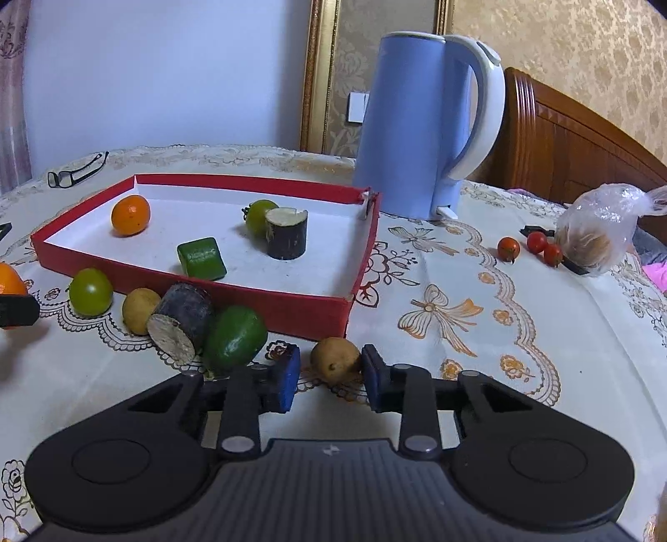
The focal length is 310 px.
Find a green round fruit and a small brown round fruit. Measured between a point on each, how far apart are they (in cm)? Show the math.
Green round fruit: at (91, 292), depth ≈ 16.5 cm
Small brown round fruit: at (334, 356), depth ≈ 14.9 cm
Offset across the image ≈ 16.5 cm
Depth offset = 16.5 − 14.9 = 1.6 cm
Total distance = √(offset across the image² + depth offset²) = √(16.5² + 1.6²) = 16.6 cm
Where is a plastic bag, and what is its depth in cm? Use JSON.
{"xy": [596, 228], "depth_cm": 24.9}
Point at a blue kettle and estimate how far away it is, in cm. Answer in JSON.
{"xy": [417, 145], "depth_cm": 31.9}
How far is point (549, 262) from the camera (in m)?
0.302
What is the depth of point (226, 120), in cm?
86.4
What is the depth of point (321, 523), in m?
0.037
